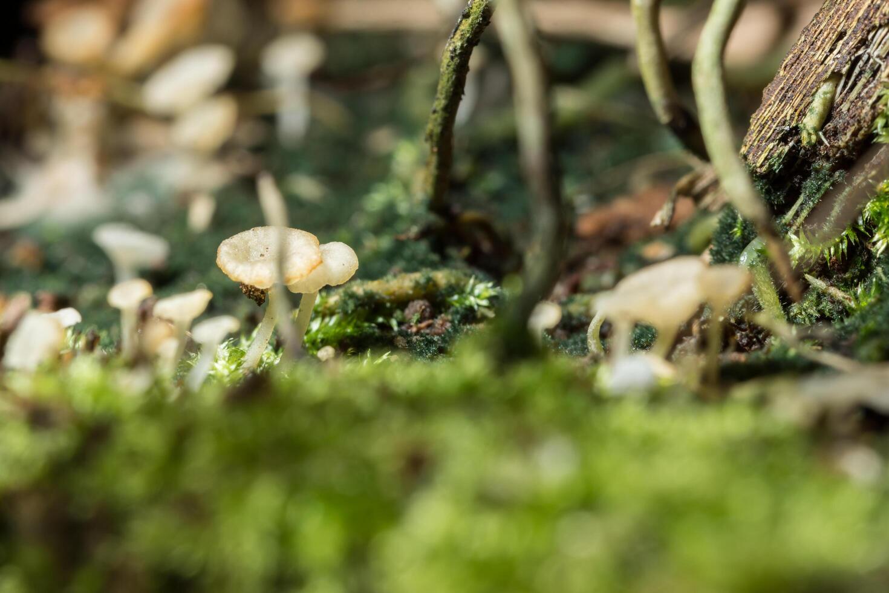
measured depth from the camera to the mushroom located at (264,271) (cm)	9.2
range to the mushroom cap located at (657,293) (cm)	8.1
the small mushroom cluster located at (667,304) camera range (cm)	8.0
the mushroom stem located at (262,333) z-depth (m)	0.100
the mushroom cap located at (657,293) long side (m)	0.010
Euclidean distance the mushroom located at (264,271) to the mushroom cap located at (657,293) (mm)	38
